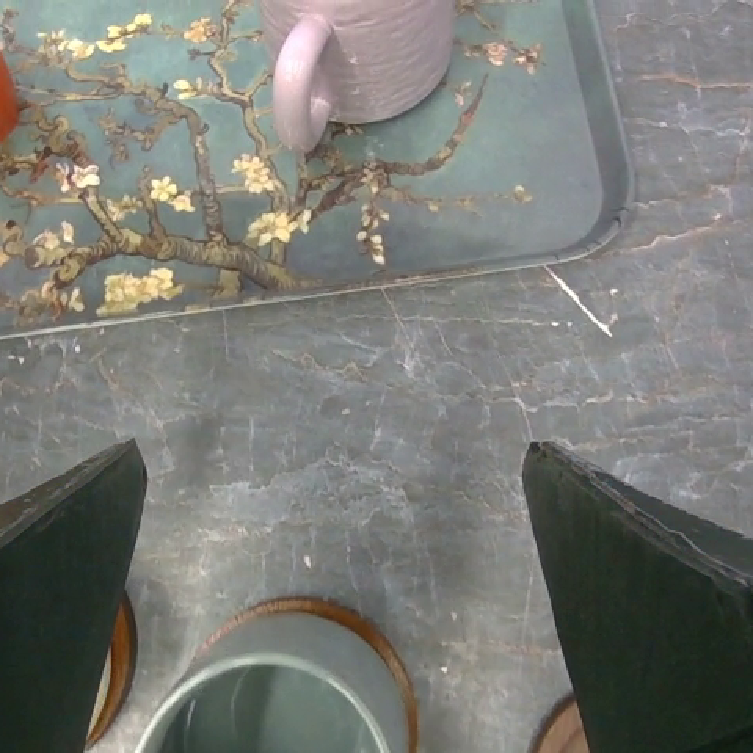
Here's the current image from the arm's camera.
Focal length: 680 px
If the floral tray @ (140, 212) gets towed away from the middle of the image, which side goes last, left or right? right
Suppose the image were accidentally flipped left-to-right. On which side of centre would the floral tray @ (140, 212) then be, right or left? right
